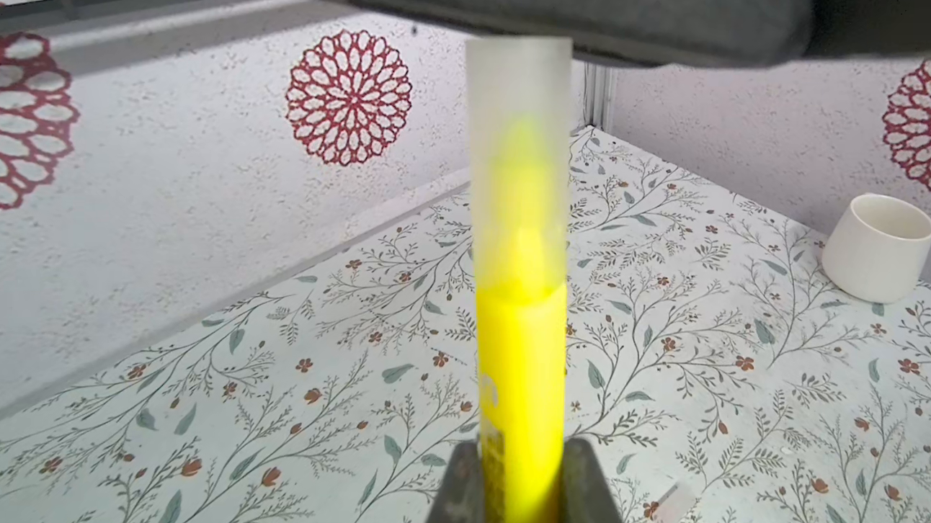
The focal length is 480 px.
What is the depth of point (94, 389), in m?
0.489
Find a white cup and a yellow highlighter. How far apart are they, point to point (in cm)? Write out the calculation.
White cup: at (883, 236), depth ~ 51.6 cm
Yellow highlighter: at (508, 137), depth ~ 7.0 cm
Gap across the image ~ 38.6 cm
Depth gap = 51.6 - 7.0 = 44.6 cm
Total distance = sqrt(gap across the image**2 + depth gap**2) = sqrt(38.6**2 + 44.6**2) = 59.0 cm
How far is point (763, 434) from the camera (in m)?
0.439
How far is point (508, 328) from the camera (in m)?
0.076
